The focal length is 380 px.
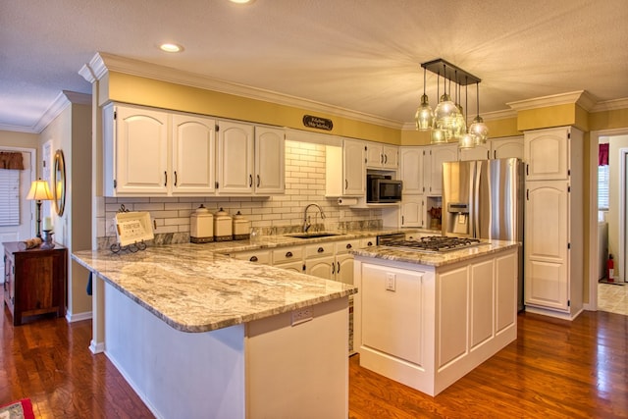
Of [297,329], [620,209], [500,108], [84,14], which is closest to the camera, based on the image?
[297,329]

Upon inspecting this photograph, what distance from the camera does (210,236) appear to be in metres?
3.72

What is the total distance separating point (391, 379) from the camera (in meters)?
2.81

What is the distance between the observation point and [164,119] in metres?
3.30

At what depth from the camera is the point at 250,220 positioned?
14.0 feet

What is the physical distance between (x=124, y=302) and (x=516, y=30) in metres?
3.30

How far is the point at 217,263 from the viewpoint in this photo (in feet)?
8.48

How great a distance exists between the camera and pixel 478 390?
267cm

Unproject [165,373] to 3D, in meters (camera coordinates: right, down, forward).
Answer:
(-0.86, 0.95, 2.23)

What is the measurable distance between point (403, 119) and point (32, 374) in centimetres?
491

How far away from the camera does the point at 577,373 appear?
2.94 meters

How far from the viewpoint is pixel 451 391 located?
8.73 ft

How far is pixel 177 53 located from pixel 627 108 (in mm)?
4749

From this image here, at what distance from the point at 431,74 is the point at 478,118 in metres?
0.56

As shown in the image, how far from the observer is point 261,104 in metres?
3.99

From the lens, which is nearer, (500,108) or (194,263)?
(194,263)

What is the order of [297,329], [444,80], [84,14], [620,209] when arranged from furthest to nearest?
[620,209] > [444,80] > [84,14] > [297,329]

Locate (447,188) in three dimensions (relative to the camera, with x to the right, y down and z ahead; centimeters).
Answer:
(170, -26, 488)

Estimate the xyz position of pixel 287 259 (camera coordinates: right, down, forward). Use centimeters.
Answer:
(-27, 50, 382)

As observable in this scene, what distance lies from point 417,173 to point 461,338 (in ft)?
10.5

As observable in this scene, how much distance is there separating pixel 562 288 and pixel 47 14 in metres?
5.13

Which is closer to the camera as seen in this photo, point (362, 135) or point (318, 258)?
point (318, 258)

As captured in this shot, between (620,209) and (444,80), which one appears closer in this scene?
(444,80)
